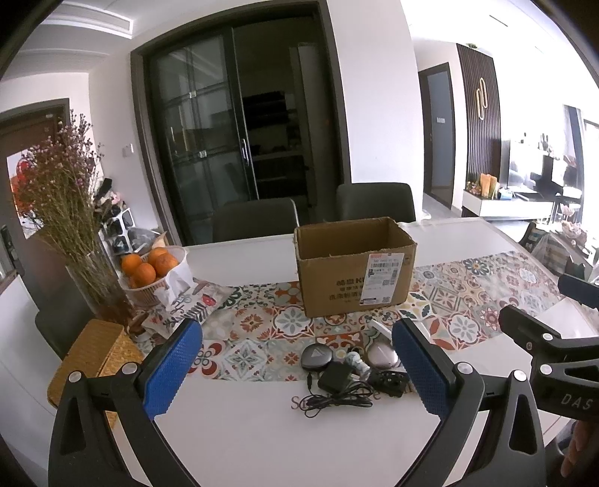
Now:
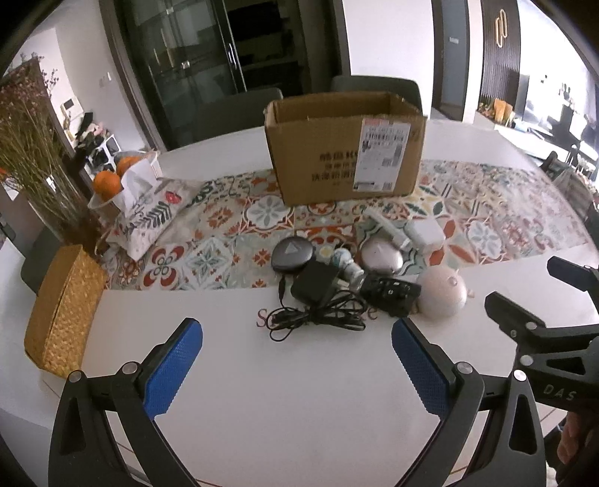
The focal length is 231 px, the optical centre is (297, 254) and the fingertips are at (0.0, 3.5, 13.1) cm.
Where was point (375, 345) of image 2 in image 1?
[380, 417]
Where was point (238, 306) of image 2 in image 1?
[275, 394]
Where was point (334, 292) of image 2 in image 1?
[349, 383]
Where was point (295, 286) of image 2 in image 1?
[321, 380]
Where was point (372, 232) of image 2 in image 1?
[374, 337]
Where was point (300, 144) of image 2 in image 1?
[322, 275]
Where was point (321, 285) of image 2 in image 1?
[340, 379]
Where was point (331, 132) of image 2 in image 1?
[346, 265]
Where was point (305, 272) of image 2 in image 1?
[328, 369]
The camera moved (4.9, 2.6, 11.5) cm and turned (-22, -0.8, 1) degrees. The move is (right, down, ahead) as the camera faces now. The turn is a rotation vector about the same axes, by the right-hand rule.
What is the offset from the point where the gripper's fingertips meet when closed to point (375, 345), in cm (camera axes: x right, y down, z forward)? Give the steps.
In image 1: (380, 417)
Lens distortion: too large to triangulate
Estimated depth ≈ 23.6 cm
Right of the camera ≈ 8.9 cm
Down from the camera ≈ 10.3 cm
Offset = (right, down, depth) − fingertips = (8.9, 10.3, 23.6) − (0.0, 3.5, 13.1) = (8.9, 6.8, 10.5) cm
Between the fingers? no
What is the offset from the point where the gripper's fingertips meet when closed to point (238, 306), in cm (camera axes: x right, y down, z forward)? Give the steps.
In image 1: (275, 394)
Lens distortion: large, but it has little effect on this depth
Corrected for the turn = (275, 394) rotated by (22, 0.8, -1) degrees = (282, 292)
Disparity in x = 282 − 238 = 44 px
Pixels from centre = 282 − 297 = -15 px
Depth = (focal length × move right − pixels from centre × move ahead) / disparity = (231 × 4.9 − (-15) × 11.5) / 44 = (1131.9 − (-172.5)) / 44 = 1304.4 / 44 = 29.6 cm
Right of the camera ≈ -7.8 cm
Down from the camera ≈ 7.0 cm
Offset = (right, down, depth) − fingertips = (-7.8, 7.0, 29.6) − (0.0, 3.5, 13.1) = (-7.8, 3.5, 16.5) cm
Between the fingers? no
